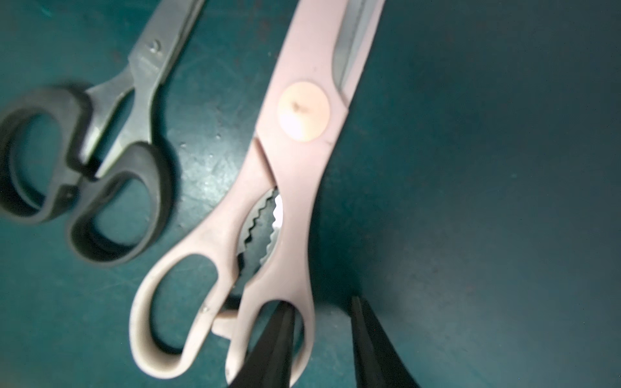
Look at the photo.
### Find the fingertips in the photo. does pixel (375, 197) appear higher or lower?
higher

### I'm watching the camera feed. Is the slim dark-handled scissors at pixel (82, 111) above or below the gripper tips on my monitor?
above

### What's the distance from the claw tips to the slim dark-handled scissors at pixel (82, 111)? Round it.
4 inches

